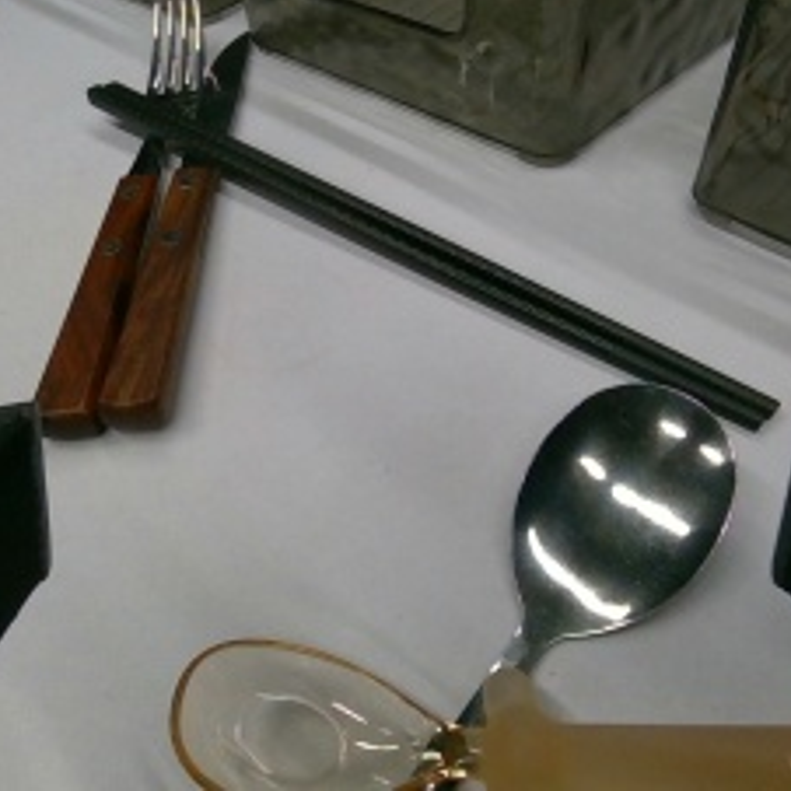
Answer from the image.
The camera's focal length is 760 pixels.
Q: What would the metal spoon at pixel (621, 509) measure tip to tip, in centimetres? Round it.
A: I'd put the metal spoon at pixel (621, 509) at 6 centimetres.
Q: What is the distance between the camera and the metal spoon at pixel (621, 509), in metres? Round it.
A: About 0.14 metres from the camera.
